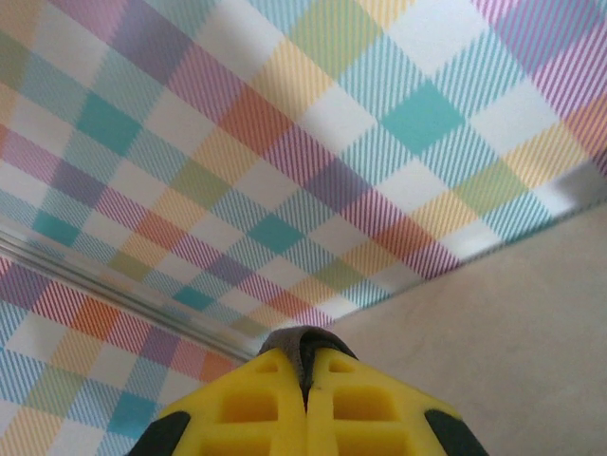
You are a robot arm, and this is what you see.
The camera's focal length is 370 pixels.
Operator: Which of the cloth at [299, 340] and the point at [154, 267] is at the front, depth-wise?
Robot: That's the cloth at [299, 340].
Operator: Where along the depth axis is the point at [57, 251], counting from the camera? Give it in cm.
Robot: Roughly 88.1 cm from the viewpoint.
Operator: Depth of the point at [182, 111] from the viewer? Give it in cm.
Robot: It's roughly 57.3 cm from the lens.
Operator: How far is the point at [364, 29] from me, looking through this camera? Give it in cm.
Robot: Looks like 46.0 cm.
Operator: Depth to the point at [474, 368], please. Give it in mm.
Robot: It's about 593 mm away.
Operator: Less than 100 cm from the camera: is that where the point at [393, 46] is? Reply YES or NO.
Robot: YES
